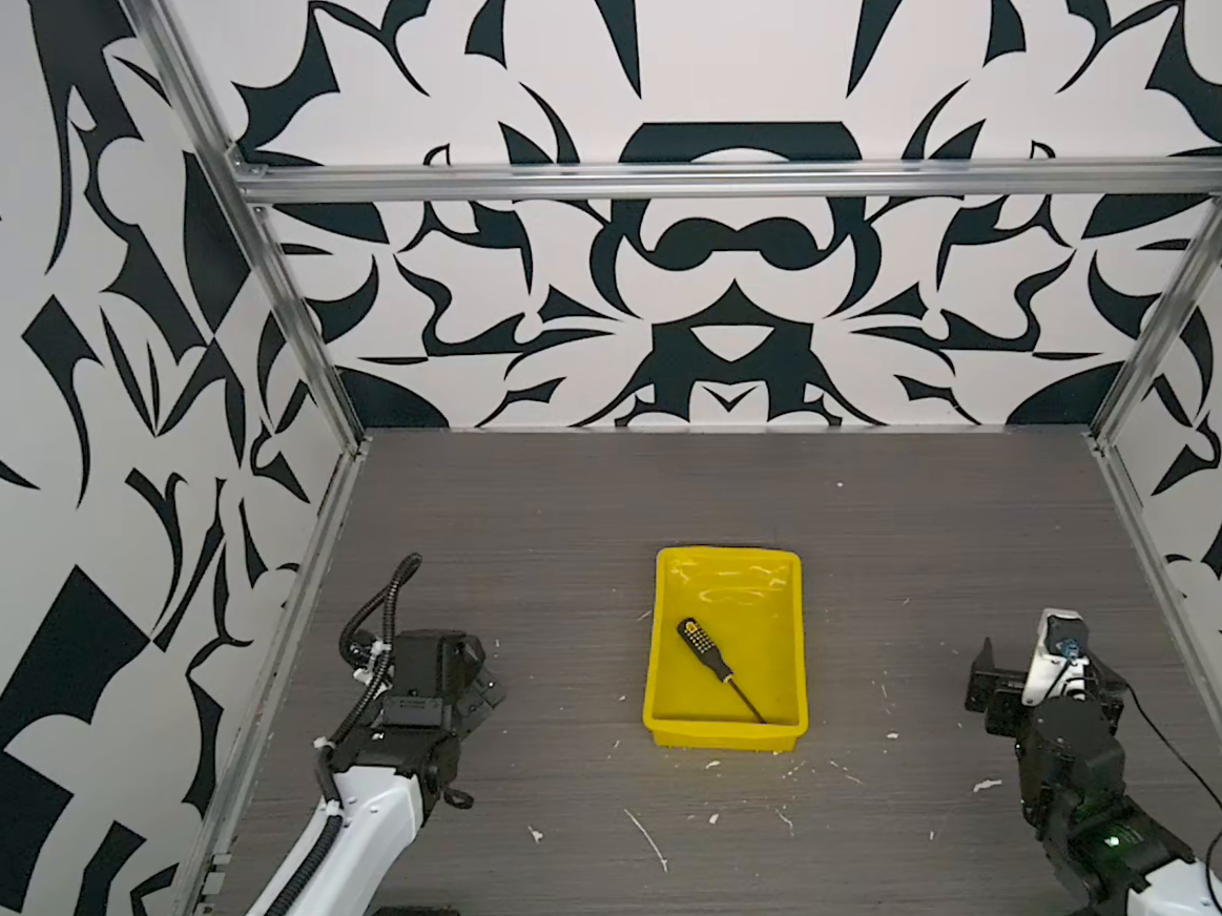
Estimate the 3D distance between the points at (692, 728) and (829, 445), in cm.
57.5
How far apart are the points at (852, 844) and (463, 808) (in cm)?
40.7
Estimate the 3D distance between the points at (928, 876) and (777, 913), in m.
0.162
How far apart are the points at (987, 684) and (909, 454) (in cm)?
52.8
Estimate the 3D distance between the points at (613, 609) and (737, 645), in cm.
17.1
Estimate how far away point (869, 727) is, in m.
0.930
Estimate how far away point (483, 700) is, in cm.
82.0
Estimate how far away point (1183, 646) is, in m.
1.040
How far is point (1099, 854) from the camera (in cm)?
61.2
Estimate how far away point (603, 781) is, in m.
0.893
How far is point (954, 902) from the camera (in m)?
0.808
